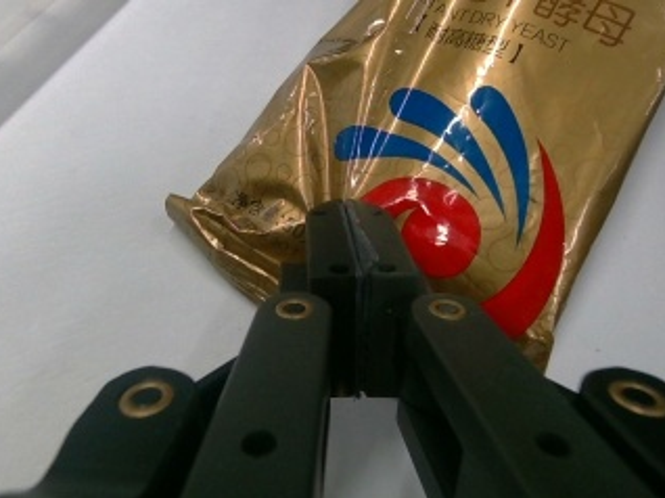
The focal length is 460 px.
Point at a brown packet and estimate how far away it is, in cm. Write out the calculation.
Location: (459, 111)
Endpoints: (301, 66), (609, 208)
Span in the image = √((609 − 301)² + (208 − 66)²) = 339 px
True span ≈ 7.2 cm
Distance = focal length × true span / span in the image = 460 × 7.2 / 339 = 9.8 cm
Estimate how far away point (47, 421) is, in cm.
9.8
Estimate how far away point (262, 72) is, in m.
0.145
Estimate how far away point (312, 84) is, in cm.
10.1
